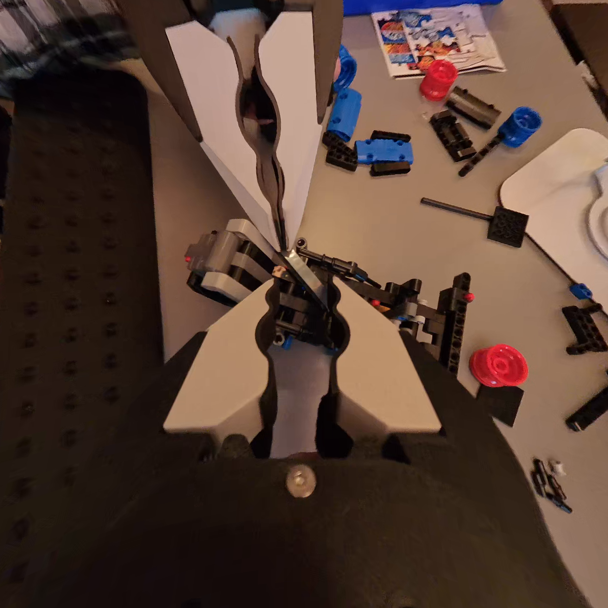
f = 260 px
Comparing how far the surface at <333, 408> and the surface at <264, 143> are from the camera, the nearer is the surface at <333, 408>.
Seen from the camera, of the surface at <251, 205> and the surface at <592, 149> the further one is the surface at <592, 149>.
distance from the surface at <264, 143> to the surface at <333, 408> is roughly 258 millimetres
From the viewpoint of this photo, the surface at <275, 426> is 189 millimetres away.
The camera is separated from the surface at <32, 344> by 167 millimetres.
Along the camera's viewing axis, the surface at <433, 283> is 228 millimetres out.
